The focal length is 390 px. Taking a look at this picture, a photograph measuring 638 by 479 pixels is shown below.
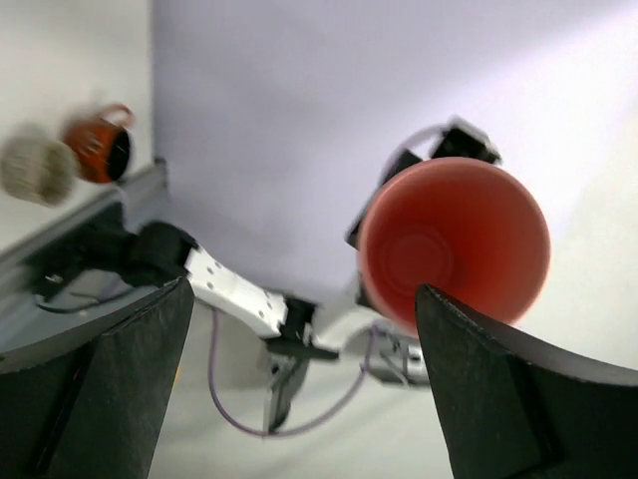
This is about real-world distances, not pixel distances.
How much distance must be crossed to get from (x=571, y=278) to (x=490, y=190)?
0.89 m

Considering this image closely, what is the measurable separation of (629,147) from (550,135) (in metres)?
0.16

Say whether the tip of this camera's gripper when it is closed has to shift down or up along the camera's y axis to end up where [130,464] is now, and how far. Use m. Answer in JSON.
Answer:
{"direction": "down", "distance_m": 0.041}

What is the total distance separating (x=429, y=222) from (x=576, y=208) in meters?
0.74

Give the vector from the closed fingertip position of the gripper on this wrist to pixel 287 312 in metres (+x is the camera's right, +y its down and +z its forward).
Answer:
(-0.042, 0.096, 0.477)

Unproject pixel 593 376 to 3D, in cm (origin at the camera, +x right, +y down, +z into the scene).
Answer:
(4.4, 2.2, 6.2)

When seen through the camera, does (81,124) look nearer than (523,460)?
No

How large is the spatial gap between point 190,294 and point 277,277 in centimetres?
77.1

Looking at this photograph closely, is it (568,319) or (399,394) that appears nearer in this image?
(568,319)

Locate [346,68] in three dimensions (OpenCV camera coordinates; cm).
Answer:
(5.1, -30.9, 69.1)

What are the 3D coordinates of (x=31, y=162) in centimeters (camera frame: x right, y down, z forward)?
(-28.5, -8.0, 38.4)

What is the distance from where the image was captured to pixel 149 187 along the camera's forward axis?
0.74m

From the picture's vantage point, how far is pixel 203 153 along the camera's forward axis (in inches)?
30.66

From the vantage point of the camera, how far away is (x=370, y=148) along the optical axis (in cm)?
75.7

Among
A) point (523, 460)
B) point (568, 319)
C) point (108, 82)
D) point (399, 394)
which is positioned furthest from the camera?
point (399, 394)

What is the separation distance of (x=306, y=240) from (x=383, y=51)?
0.41 m

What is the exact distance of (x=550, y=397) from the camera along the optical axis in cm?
6.2

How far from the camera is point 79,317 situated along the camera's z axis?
1.889ft

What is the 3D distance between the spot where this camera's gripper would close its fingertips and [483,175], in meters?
0.10

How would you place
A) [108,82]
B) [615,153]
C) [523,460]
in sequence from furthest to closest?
1. [615,153]
2. [108,82]
3. [523,460]

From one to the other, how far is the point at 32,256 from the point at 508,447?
0.53m

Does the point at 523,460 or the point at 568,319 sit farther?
the point at 568,319

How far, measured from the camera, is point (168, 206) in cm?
84.1

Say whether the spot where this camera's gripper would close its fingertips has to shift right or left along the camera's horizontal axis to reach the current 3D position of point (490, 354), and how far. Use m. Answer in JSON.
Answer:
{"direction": "right", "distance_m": 0.043}

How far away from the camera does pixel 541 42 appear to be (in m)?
0.66

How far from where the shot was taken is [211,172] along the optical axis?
79.8cm

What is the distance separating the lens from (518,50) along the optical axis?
0.66 meters
